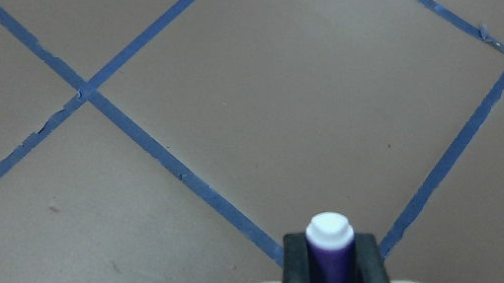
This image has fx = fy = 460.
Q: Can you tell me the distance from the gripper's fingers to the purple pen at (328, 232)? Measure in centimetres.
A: approximately 2.2 cm
